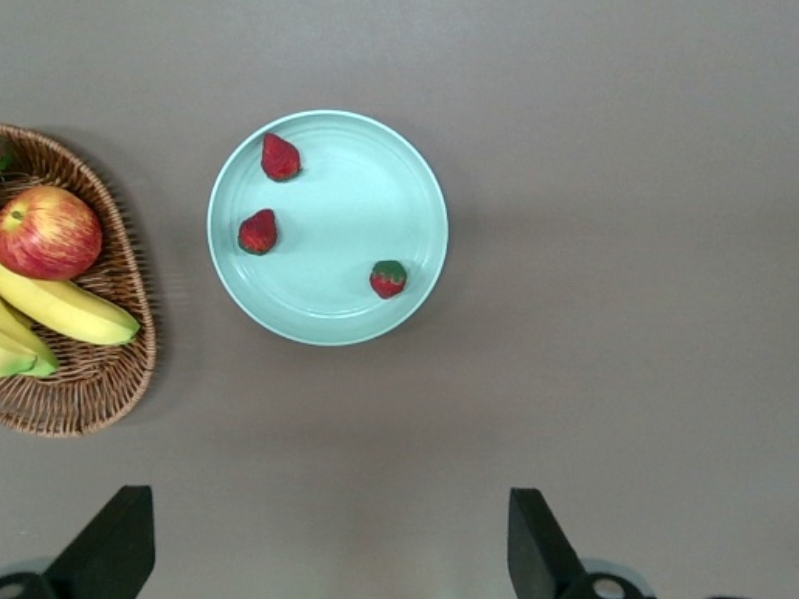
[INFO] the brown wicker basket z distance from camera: 54.6 centimeters
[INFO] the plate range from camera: 50.7 centimeters
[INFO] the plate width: 19.8 centimeters
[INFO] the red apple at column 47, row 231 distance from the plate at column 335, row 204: 22.3 centimeters
